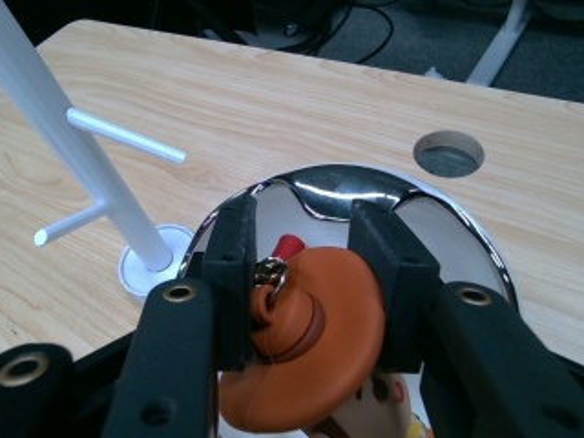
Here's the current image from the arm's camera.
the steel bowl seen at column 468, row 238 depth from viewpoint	14.7 centimetres
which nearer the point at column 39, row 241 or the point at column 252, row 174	the point at column 39, row 241
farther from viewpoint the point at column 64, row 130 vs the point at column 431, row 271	the point at column 64, row 130
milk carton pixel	not visible
